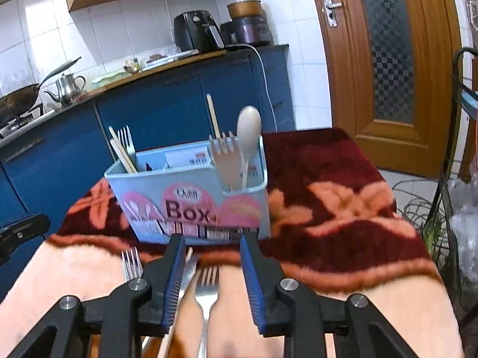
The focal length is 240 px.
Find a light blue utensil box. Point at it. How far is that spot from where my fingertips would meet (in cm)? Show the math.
Where the fingertips would meet: pixel (212, 245), depth ≈ 12.9 cm
Light blue utensil box: pixel (195, 198), depth ≈ 25.4 cm
Forward = object depth - fingertip depth = 25.4 - 12.9 = 12.5 cm
Right of the fingertips ≈ -1.8 cm
Down from the fingertips ≈ -1.7 cm
Straight-line distance = √(forward² + right² + down²) = √(12.5² + (-1.8)² + (-1.7)²) = 12.7 cm
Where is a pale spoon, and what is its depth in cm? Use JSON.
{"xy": [248, 132], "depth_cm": 26.2}
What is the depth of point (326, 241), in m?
0.234
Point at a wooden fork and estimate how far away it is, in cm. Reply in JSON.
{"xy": [226, 159], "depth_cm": 22.1}
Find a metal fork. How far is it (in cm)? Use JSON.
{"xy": [206, 298], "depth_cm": 21.2}
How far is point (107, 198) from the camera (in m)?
0.445
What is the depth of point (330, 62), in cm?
111.1
